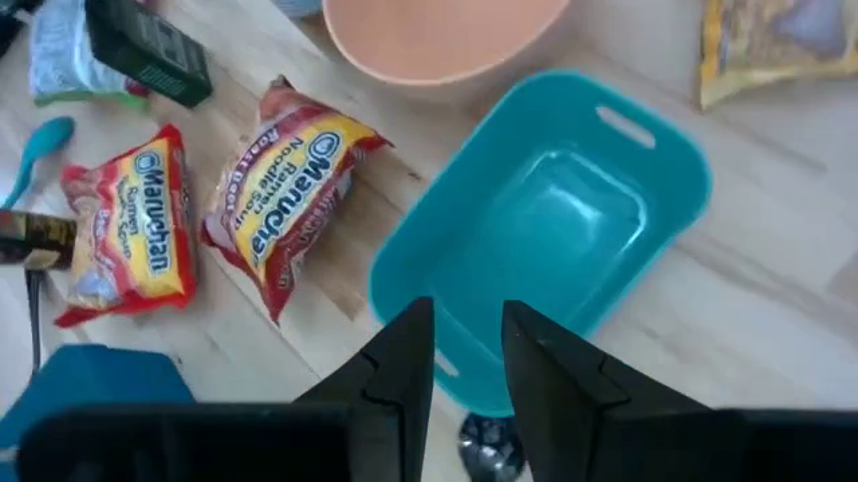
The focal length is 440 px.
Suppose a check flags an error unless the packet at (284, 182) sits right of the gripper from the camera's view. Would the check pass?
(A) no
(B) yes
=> A
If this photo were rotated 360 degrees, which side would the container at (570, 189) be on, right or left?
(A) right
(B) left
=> A
